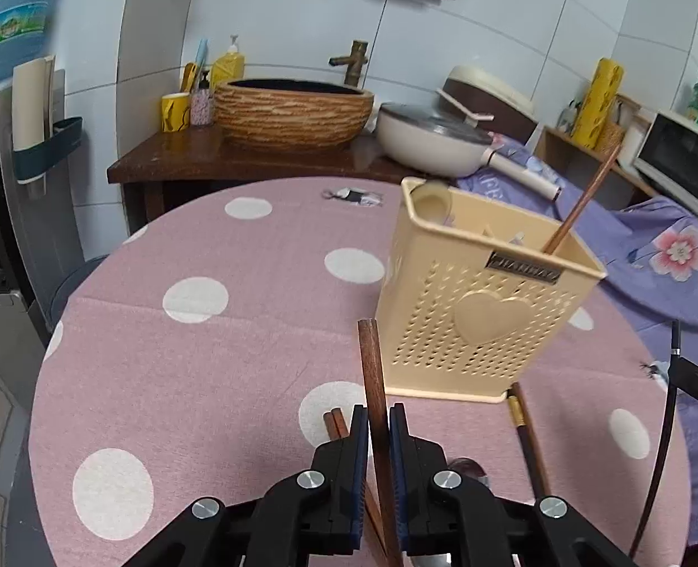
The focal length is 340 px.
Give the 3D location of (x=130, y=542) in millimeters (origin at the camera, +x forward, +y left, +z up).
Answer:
(137, 148, -156)

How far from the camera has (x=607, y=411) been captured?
280mm

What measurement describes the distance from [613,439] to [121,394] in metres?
0.47

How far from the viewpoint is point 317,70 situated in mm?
924

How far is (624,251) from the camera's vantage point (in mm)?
640

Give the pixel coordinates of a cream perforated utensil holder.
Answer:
[470, 313]

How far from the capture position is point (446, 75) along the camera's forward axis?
0.96 m

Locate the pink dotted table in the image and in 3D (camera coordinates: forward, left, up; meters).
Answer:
(186, 352), at (0.268, 0.142, -0.056)

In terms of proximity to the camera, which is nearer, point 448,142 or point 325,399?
point 325,399

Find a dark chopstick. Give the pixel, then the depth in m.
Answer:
(525,442), 0.241 m

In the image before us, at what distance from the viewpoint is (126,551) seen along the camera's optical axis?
0.431 ft

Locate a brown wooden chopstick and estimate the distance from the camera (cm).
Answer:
(373,374), 11.7 cm

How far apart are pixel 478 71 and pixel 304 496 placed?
1.05m

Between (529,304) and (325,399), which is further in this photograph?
(325,399)

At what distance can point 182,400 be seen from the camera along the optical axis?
0.23 metres

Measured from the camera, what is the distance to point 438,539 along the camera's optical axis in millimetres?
57

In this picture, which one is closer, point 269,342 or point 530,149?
point 269,342

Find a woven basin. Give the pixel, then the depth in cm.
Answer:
(292,113), 61.9 cm

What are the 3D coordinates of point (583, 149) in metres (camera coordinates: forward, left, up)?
(0.889, -0.761, 0.480)

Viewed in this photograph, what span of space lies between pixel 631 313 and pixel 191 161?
1000 millimetres

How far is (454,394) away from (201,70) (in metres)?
1.07

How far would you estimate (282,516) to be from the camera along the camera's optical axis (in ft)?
0.20

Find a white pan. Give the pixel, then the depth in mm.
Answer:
(431,139), 668 mm
